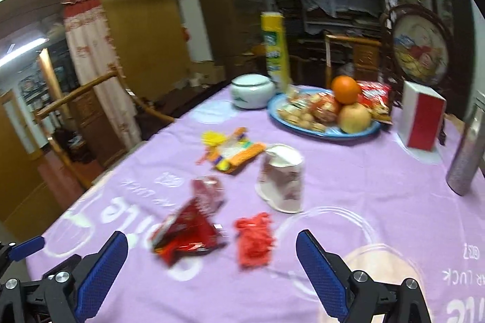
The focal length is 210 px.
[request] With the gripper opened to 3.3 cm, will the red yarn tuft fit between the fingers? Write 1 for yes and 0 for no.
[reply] 0
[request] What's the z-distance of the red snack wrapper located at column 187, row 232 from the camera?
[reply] It's about 25.7 cm away.
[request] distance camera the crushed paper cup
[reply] That's 29.0 cm.
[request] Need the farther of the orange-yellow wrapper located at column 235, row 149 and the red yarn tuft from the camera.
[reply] That's the orange-yellow wrapper.
